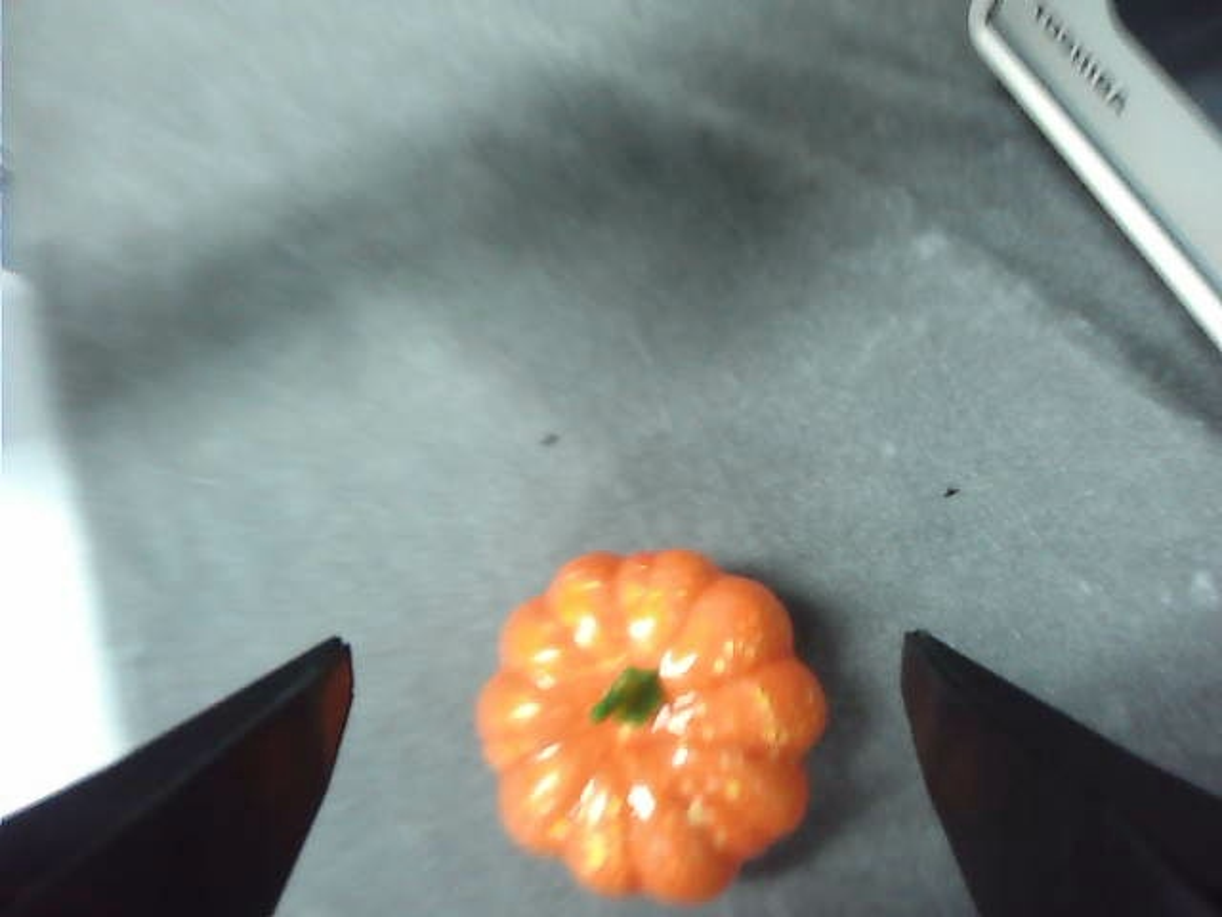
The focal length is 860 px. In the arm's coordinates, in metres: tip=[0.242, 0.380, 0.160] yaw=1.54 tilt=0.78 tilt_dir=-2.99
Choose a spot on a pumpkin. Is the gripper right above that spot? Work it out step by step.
Pumpkin: at (653, 747)
Going straight down, the gripper lands at: (687, 719)
Error right in the picture ≈ -0.008 m
Error up in the picture ≈ -0.006 m
Picture right, in the arm's axes = (cos(yaw), sin(yaw)) = (cos(1.54), sin(1.54)) = (0.031, 1.000)
Picture up, in the arm's axes = (-sin(yaw), cos(yaw)) = (-1.000, 0.031)
Move = error right × picture right + error up × picture up = -0.008 × (0.031, 1.000) + (-0.006) × (-1.000, 0.031) = (0.006, -0.008) m
Goal = tip + move = (0.242, 0.380) + (0.006, -0.008) = (0.248, 0.372) m
Length of the move = √(0.006² + (-0.008)²) = 0.010 m
Lined up (within 0.02 m)? 0.010 < 0.02, so yes
